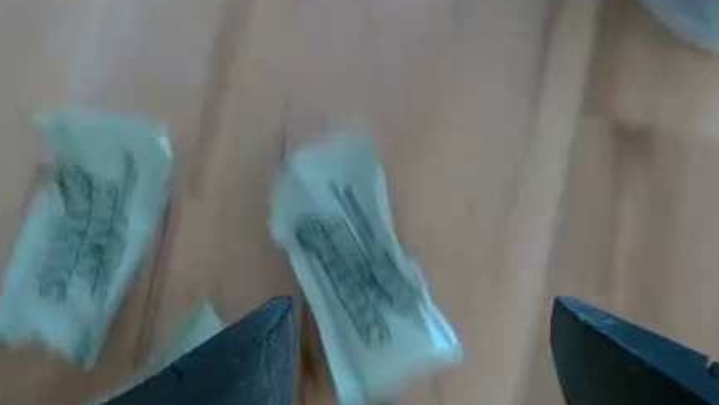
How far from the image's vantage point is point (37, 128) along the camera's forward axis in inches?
5.59

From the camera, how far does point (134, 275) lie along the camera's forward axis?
0.443 ft

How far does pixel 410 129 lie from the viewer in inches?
5.41

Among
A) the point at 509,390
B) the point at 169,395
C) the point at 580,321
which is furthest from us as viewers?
the point at 509,390

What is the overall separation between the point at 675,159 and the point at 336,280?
91 mm

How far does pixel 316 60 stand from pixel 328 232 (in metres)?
0.045

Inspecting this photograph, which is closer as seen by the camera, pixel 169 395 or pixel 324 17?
pixel 169 395

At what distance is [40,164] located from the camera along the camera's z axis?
14.1cm

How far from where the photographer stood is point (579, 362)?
9.0cm

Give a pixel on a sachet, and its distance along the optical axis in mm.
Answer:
(359,266), 128 mm

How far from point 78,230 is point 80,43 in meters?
0.050

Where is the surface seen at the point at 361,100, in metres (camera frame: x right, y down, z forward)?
(0.001, -0.026, 0.139)

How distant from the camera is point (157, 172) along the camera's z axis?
13.6 cm

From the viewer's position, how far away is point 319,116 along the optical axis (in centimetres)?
13.9

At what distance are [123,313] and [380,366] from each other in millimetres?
65

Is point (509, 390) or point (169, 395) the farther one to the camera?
point (509, 390)

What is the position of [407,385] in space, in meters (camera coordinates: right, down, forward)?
(0.012, 0.045, 0.129)

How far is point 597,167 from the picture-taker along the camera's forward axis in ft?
0.439
